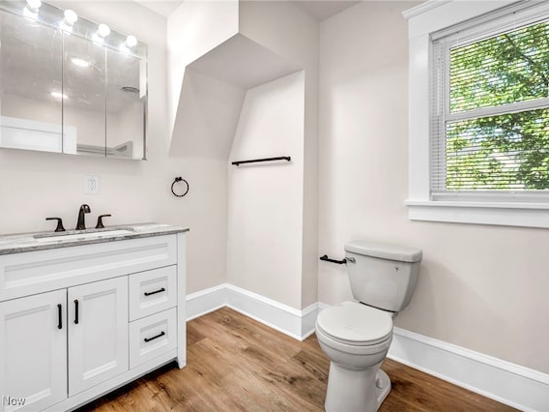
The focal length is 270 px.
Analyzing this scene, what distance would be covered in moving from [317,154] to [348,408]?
1.65m

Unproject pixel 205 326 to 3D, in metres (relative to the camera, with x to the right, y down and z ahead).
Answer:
(-0.57, 0.99, 2.25)

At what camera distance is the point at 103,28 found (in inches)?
72.2

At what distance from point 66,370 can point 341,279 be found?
5.65ft

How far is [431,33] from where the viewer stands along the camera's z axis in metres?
1.61

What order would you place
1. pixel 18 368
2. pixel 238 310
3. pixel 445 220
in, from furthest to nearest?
pixel 238 310 → pixel 445 220 → pixel 18 368

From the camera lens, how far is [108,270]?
146 cm

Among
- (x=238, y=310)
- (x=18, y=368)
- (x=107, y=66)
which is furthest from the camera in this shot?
(x=238, y=310)

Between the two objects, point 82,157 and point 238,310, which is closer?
point 82,157

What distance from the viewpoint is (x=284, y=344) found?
78.7 inches

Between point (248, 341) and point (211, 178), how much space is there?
1.43 m

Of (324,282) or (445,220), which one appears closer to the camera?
(445,220)

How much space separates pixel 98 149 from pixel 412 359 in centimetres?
248

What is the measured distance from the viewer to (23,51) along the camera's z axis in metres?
1.60

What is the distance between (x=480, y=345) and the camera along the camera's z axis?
1505 millimetres

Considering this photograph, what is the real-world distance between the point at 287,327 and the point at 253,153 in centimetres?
148

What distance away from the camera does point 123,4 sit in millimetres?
2013

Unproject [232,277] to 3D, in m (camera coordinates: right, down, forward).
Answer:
(-0.40, 0.69, 2.64)

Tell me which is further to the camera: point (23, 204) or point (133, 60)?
point (133, 60)

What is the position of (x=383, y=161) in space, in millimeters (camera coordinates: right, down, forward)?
(746, -301, 1842)

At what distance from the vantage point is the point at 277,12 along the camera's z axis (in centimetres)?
185

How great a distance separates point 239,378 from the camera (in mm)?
1635

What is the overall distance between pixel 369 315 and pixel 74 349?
4.92ft
